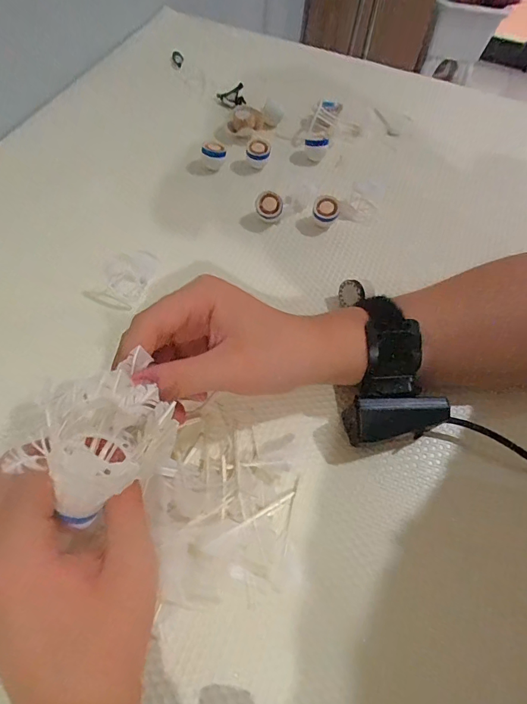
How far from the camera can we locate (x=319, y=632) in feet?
0.818

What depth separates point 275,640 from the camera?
0.804 feet

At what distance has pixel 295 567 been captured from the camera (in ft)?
0.866

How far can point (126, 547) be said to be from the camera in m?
0.203

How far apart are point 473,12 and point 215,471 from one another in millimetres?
1724

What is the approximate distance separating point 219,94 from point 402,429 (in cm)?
45.9

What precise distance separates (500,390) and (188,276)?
0.281 meters

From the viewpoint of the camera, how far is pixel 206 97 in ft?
1.713

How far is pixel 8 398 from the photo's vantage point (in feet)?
1.016

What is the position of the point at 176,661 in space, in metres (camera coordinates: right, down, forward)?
(-0.050, 0.176, 0.236)

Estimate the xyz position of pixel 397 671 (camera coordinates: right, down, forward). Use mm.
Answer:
(79, 188, 244)

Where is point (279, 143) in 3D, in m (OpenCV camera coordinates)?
(0.019, -0.241, 0.478)

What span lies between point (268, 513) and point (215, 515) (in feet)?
0.117

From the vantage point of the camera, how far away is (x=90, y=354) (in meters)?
0.335

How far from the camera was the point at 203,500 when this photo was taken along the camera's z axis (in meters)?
0.270

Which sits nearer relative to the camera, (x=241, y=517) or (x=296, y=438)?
(x=241, y=517)

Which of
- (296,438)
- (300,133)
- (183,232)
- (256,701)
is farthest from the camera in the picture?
(300,133)

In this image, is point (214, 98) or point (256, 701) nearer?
point (256, 701)

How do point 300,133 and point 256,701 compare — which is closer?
point 256,701

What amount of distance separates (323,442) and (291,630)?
0.120 metres

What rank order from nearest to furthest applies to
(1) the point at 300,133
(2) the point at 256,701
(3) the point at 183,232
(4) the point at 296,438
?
(2) the point at 256,701, (4) the point at 296,438, (3) the point at 183,232, (1) the point at 300,133

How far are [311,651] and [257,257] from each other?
1.021ft

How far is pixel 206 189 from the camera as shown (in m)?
0.437
